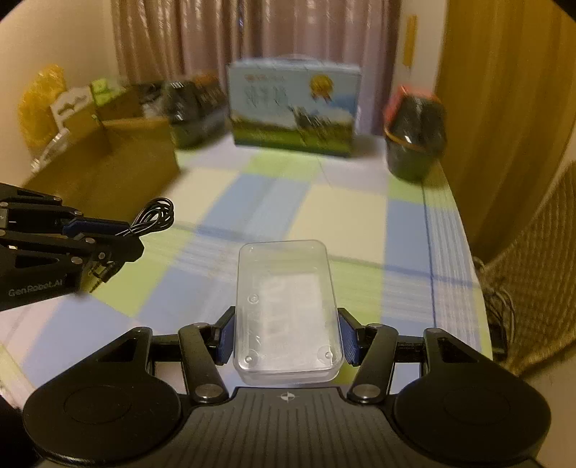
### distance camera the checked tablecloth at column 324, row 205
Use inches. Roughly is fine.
approximately 18 in

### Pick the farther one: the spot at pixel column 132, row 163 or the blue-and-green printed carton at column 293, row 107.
the blue-and-green printed carton at column 293, row 107

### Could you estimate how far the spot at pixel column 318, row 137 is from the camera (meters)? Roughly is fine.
approximately 0.54 m

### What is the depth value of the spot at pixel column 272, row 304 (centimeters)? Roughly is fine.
approximately 14 cm

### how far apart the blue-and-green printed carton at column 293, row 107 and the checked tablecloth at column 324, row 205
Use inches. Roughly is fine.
approximately 9 in

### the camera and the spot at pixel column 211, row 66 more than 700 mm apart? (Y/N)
Y

